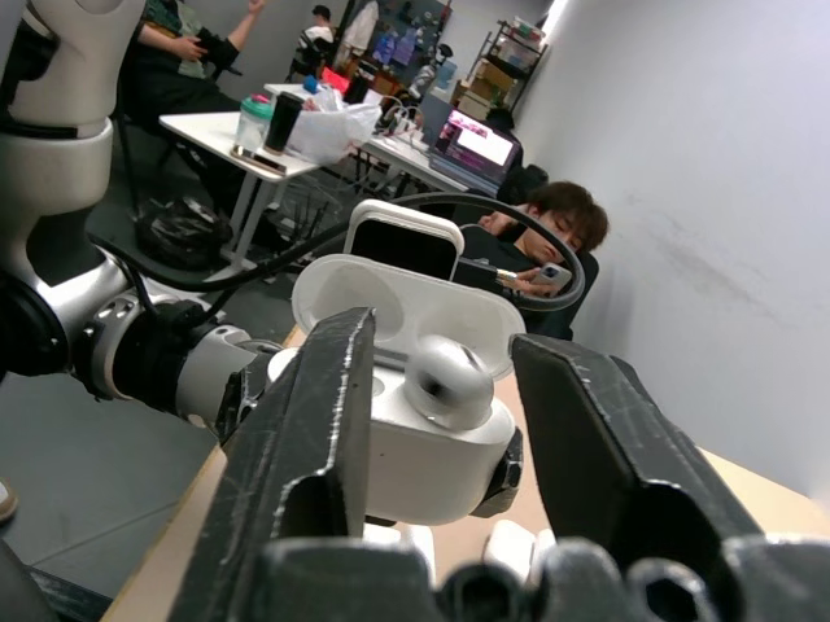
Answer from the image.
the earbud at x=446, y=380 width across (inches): 1.1
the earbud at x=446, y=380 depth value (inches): 5.1
